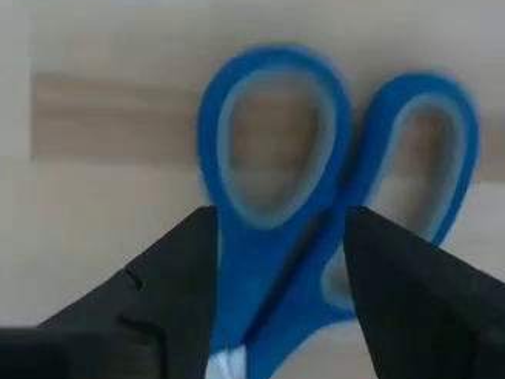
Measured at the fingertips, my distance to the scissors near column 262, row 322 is 0.04 m.
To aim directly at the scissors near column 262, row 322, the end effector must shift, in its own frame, down.
